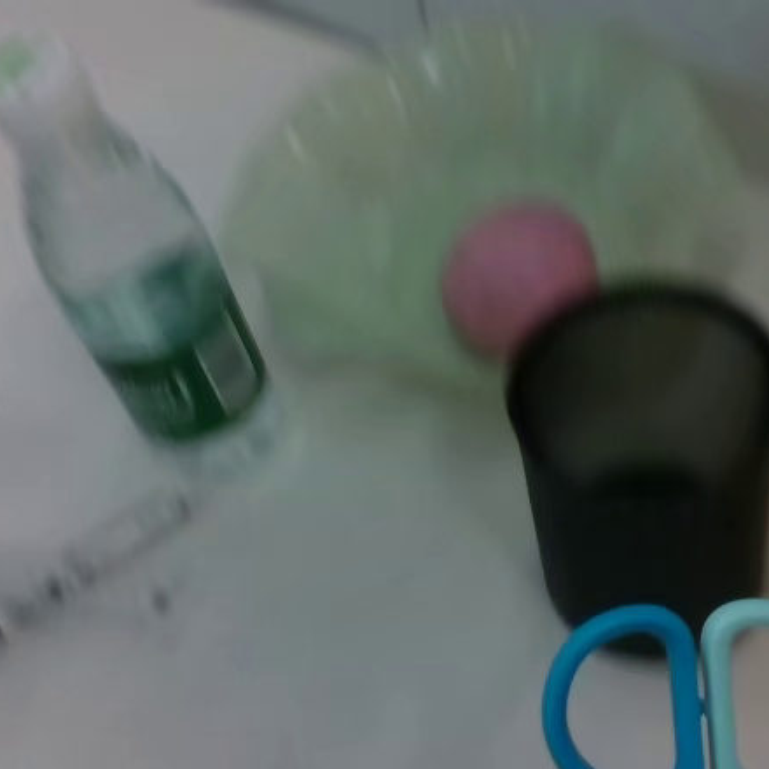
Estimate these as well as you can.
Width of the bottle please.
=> About 5.5 cm
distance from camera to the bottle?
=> About 36.5 cm
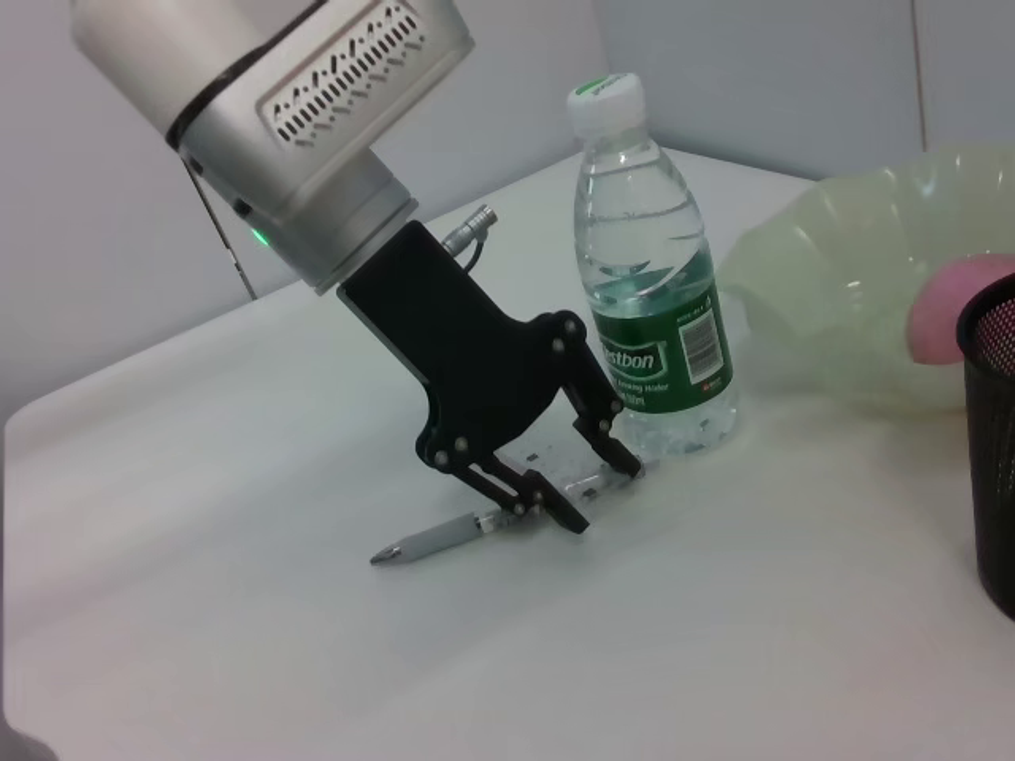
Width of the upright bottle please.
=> About 5.8 cm
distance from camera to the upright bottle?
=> About 42.0 cm
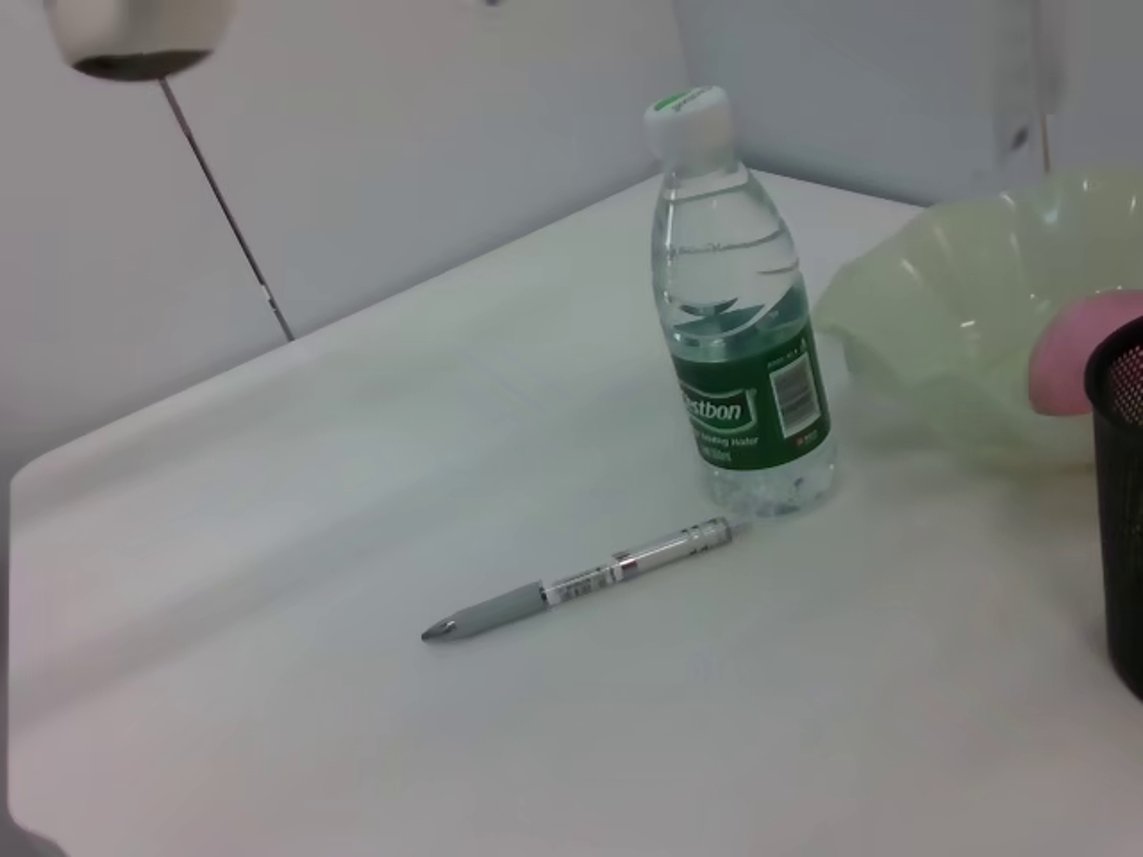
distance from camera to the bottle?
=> About 41.8 cm
